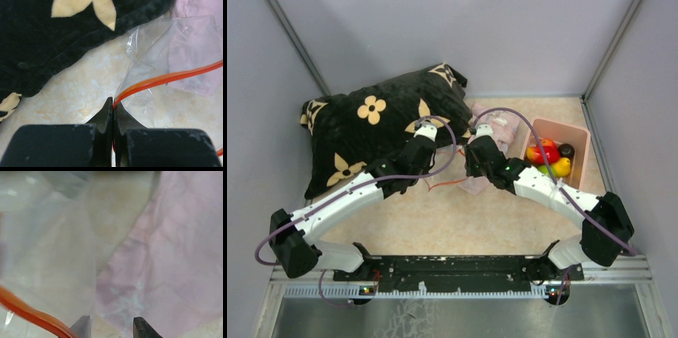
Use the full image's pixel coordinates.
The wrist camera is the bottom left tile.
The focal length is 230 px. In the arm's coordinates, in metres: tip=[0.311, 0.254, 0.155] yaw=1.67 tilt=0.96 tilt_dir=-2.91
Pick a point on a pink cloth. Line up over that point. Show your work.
Pink cloth: at (213, 246)
Going straight down, the gripper lands at: (133, 314)
Offset right in the image ≈ 0.080 m
Offset up in the image ≈ 0.064 m
Image right, in the arm's axes = (cos(yaw), sin(yaw)) = (cos(1.67), sin(1.67)) = (-0.099, 0.995)
Image up, in the arm's axes = (-sin(yaw), cos(yaw)) = (-0.995, -0.099)
Move = offset right × image right + offset up × image up = 0.080 × (-0.099, 0.995) + 0.064 × (-0.995, -0.099) = (-0.072, 0.073) m
New position = tip + move = (0.311, 0.254) + (-0.072, 0.073) = (0.239, 0.327) m
Distance to move = √((-0.072)² + 0.073²) = 0.103 m
Lined up before moving (within 0.02 m)? 0.103 ≥ 0.02, so no
